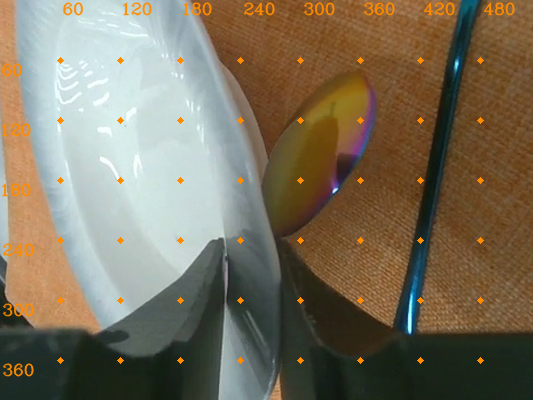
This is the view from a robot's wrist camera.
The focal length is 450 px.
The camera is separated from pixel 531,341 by 1.3 inches.
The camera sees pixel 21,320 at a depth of 19.3 inches.
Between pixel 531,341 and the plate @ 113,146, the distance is 8.3 inches.
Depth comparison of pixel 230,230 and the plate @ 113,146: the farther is the plate @ 113,146.
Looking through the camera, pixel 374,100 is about 5.5 inches away.
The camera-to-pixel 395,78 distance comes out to 5.3 inches.
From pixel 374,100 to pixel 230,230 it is 2.4 inches.
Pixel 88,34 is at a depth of 7.3 inches.
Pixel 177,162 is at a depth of 7.6 inches.
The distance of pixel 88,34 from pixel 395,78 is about 5.1 inches.
